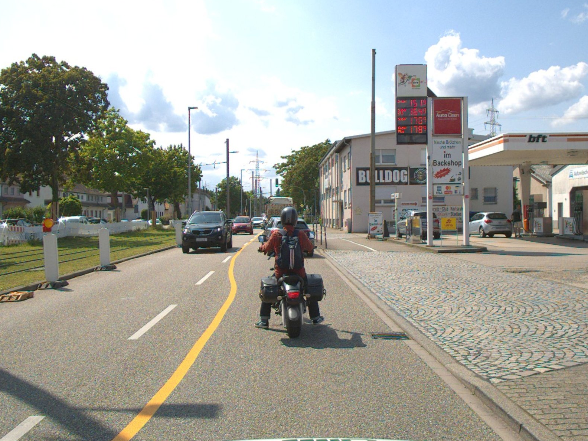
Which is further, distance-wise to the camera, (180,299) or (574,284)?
(574,284)

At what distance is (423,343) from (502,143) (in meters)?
23.2

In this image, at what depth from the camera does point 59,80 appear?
126 feet

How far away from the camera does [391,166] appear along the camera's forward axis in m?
49.3

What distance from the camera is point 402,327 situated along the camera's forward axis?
8497 millimetres

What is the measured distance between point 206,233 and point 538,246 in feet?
47.1

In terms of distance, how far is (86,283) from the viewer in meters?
14.5

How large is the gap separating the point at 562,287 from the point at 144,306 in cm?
786

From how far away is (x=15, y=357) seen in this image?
6814 mm

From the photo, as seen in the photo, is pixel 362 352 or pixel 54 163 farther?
pixel 54 163

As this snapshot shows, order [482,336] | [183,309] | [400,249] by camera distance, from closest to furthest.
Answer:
1. [482,336]
2. [183,309]
3. [400,249]

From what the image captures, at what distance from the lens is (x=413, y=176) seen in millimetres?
49369

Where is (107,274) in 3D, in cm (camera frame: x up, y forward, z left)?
(-142, 1658, 514)

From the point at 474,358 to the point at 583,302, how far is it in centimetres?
404

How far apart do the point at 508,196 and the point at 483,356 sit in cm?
5652

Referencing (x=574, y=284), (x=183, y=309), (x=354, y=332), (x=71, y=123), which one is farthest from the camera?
(x=71, y=123)

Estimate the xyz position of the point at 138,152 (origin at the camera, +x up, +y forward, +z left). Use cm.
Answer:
(633, 5889, 1530)

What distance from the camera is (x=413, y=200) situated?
1945 inches

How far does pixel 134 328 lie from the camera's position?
8333 mm

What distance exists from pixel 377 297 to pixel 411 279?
2.68 metres

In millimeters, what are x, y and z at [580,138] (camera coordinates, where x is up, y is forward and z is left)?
(3678, 28188, -13532)

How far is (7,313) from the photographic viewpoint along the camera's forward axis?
10162 millimetres

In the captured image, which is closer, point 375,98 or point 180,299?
point 180,299
